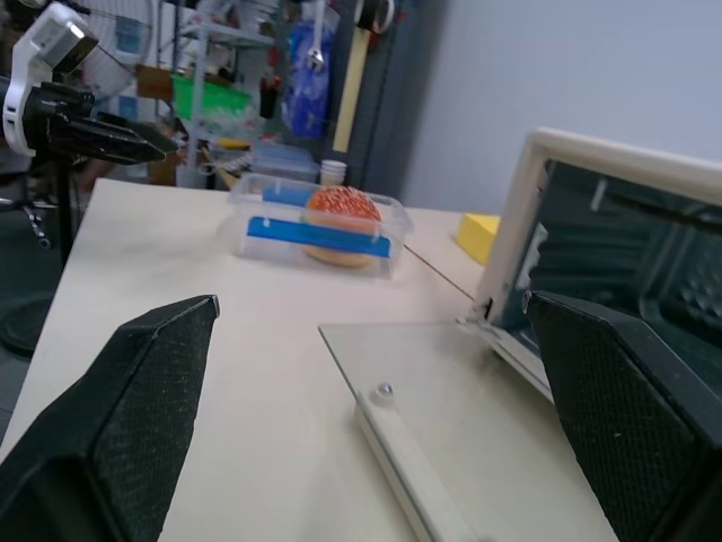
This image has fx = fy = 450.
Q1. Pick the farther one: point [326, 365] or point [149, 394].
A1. point [326, 365]

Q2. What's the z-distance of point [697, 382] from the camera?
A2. 0.062 m

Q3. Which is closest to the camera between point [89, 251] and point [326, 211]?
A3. point [89, 251]

